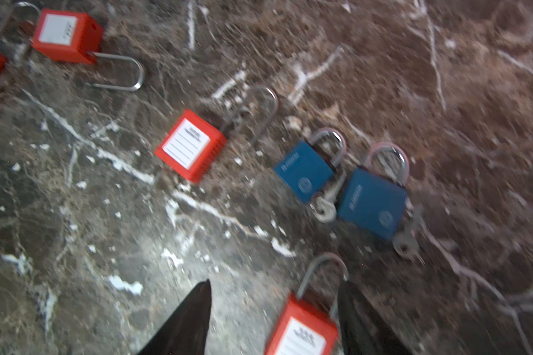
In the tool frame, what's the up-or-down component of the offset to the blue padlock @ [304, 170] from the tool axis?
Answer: The blue padlock @ [304, 170] is 0.007 m up.
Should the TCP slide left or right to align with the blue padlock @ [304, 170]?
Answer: Right, that's it.
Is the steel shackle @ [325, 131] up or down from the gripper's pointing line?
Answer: Go up.
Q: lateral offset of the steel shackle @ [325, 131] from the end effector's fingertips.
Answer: Roughly 0.048 m to the right.
